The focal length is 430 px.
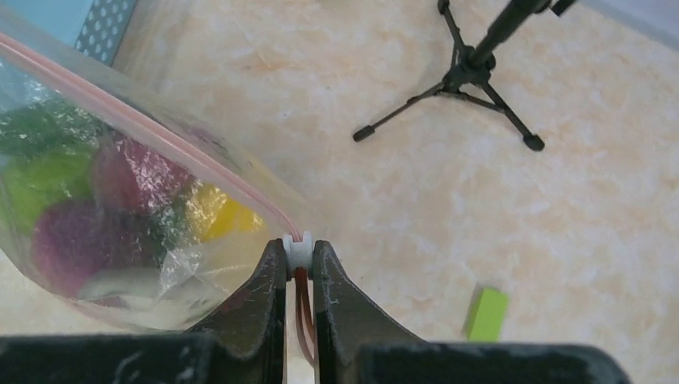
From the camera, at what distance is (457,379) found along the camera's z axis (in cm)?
3.2

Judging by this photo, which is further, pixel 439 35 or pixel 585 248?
pixel 439 35

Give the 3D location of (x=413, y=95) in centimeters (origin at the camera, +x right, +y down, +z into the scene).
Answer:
(7.9, -10.3, 46.7)

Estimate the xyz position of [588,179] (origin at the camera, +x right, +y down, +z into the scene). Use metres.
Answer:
(0.265, -0.013, 0.472)

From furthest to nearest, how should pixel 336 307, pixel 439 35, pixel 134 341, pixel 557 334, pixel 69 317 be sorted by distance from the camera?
pixel 439 35, pixel 557 334, pixel 69 317, pixel 336 307, pixel 134 341

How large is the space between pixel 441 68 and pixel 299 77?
156 mm

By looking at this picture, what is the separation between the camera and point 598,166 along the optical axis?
477 millimetres

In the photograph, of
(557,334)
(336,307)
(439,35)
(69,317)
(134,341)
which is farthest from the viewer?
(439,35)

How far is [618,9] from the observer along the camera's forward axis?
533mm

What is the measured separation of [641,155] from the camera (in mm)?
487

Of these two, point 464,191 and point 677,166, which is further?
point 677,166

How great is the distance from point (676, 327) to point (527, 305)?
157 millimetres

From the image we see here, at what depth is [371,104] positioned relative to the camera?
45.9 cm

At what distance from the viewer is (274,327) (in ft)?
0.26

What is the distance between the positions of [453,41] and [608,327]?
33.7cm

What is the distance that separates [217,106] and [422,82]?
220mm

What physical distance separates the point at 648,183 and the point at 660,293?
4.56 inches

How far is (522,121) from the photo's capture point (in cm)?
47.7

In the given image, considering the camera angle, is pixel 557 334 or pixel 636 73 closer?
pixel 557 334

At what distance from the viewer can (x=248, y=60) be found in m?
0.45

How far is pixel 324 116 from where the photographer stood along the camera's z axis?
1.475ft

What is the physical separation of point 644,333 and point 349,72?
0.40m

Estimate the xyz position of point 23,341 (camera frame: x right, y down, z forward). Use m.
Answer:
(-0.024, 0.011, 0.031)
